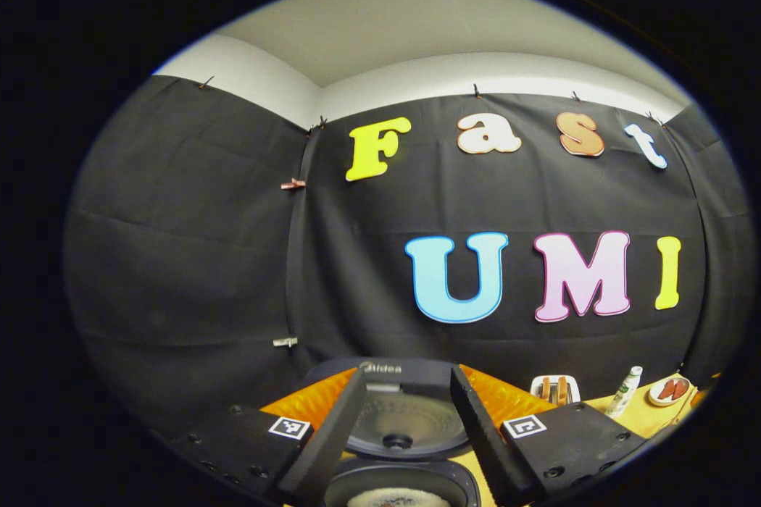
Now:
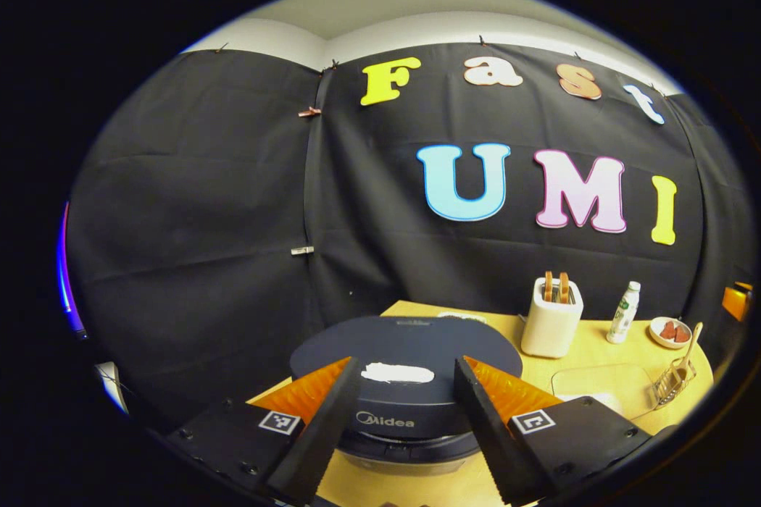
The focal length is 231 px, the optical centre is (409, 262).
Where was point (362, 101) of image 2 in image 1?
[347, 176]
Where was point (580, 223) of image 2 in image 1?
[581, 312]
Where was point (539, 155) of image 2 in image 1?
[539, 241]
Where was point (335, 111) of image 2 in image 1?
[320, 186]
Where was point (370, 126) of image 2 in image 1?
[356, 208]
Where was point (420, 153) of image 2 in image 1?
[409, 247]
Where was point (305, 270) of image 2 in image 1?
[288, 362]
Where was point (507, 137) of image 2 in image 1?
[504, 219]
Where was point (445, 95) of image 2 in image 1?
[436, 169]
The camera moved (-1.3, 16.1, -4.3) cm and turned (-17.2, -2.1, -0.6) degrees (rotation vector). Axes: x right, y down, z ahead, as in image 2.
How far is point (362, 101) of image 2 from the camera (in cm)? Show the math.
Same point in image 1: (347, 176)
Lens distortion: too large to triangulate
Depth by eye ≈ 75.9 cm
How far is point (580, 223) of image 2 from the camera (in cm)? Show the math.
Same point in image 1: (581, 312)
Lens distortion: too large to triangulate
Depth by eye ≈ 62.2 cm
